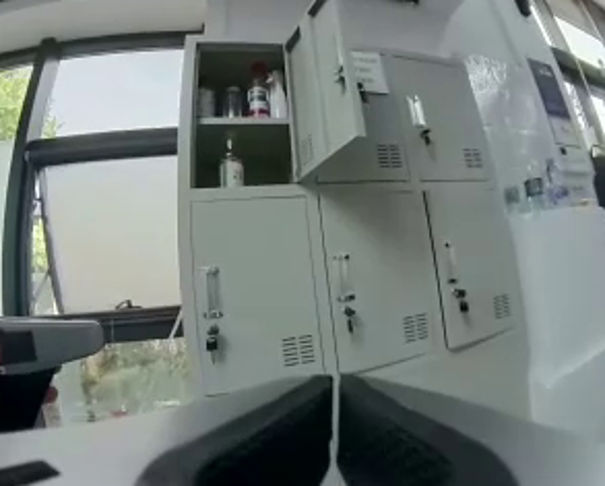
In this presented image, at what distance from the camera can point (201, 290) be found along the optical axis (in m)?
0.657

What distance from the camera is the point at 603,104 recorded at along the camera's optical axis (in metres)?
2.300

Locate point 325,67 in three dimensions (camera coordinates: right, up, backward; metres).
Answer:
(0.044, 0.382, -0.617)

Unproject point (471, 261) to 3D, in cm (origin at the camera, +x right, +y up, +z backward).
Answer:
(46.4, -5.6, -78.3)

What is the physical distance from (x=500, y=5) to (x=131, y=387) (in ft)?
10.834

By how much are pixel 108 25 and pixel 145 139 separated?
2.439 ft

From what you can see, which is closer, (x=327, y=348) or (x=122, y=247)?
(x=327, y=348)

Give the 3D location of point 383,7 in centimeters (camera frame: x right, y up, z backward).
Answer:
(42.8, 132.4, -144.1)

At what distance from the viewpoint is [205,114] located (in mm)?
790

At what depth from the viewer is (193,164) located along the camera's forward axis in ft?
2.328

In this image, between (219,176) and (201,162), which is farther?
(201,162)

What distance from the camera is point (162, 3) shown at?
4.212ft

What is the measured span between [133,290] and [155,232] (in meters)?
0.299

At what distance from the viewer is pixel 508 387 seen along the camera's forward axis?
0.750m

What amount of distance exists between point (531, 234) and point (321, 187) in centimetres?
65.8

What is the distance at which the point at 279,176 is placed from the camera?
39.41 inches

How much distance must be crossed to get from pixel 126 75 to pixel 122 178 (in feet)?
1.941

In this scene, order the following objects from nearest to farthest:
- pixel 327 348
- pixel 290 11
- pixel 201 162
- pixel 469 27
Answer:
pixel 327 348
pixel 201 162
pixel 290 11
pixel 469 27

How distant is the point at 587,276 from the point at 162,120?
1942 millimetres

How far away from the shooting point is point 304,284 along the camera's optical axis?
2.284 feet

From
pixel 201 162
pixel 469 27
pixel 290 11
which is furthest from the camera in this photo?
pixel 469 27

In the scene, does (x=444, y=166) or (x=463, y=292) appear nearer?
(x=463, y=292)

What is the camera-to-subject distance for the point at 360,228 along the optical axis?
0.740 meters
